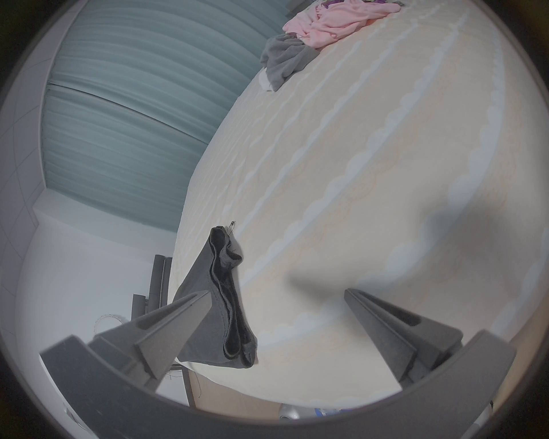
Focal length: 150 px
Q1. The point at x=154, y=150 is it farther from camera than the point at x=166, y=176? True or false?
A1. false

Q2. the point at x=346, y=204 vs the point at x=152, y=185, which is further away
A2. the point at x=152, y=185

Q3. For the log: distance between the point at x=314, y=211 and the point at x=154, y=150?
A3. 1.9 m

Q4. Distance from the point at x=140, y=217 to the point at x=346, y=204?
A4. 2.7 m

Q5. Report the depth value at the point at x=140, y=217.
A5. 1.8 m

